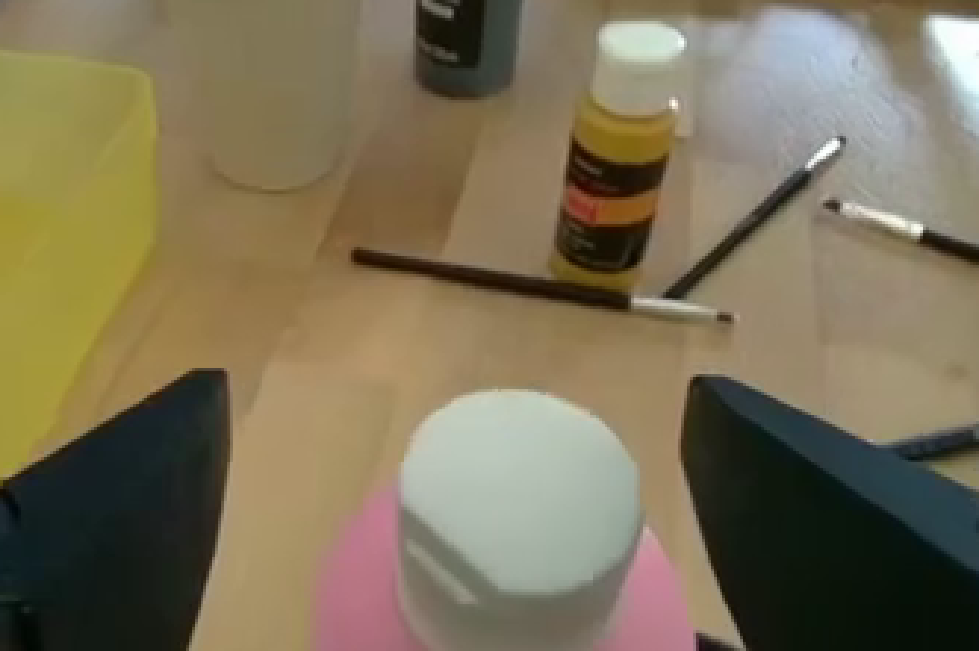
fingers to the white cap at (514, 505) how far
1.2 cm.
